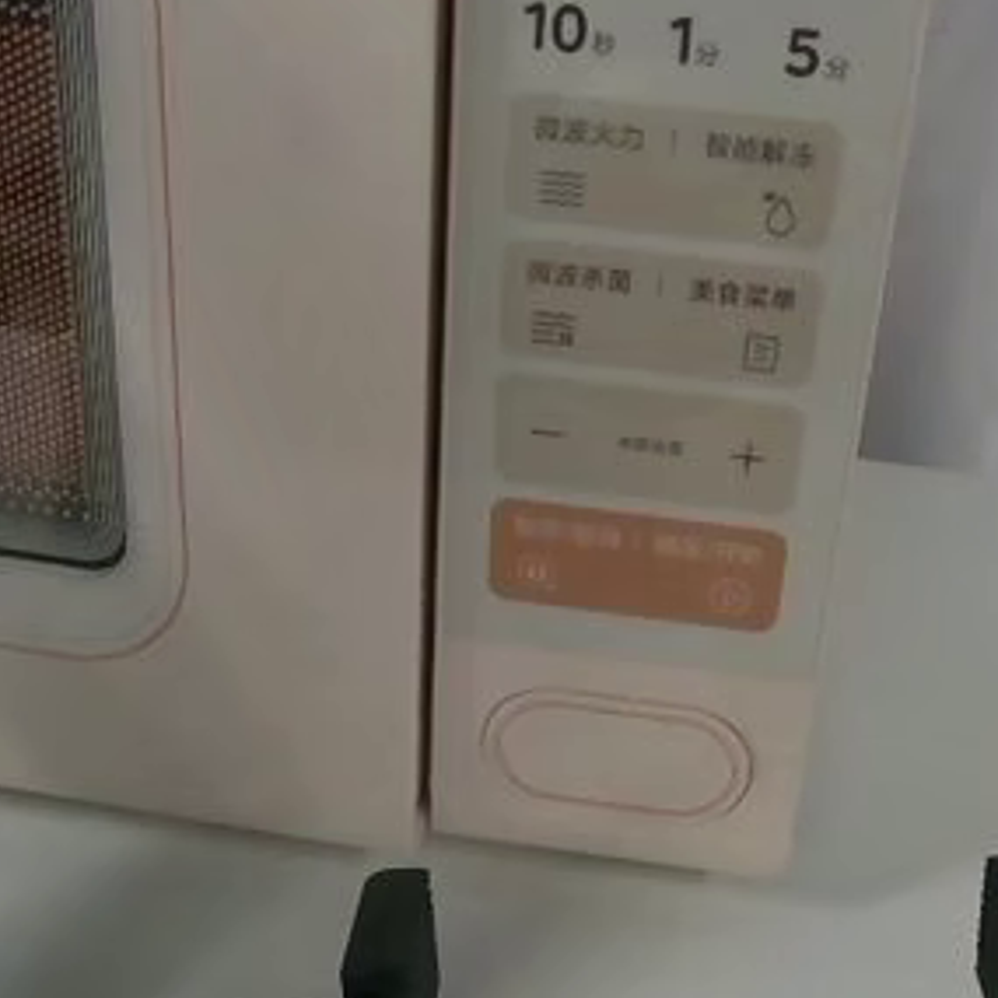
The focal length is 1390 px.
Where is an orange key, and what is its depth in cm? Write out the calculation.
Position in the image: (618, 555)
Edge pixels: (491, 546), (783, 582)
Apparent size = √((783 − 491)² + (582 − 546)²) = 294 px
Real size ≈ 5.9 cm
Distance = focal length × real size / apparent size = 1390 × 5.9 / 294 = 27.9 cm
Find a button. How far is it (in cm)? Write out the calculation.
Position in the image: (618, 758)
Edge pixels: (483, 736), (751, 769)
Apparent size = √((751 − 483)² + (769 − 736)²) = 270 px
Real size ≈ 5.8 cm
Distance = focal length × real size / apparent size = 1390 × 5.8 / 270 = 29.9 cm
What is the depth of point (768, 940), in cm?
30.6
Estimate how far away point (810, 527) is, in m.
0.268
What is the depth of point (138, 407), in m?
0.277
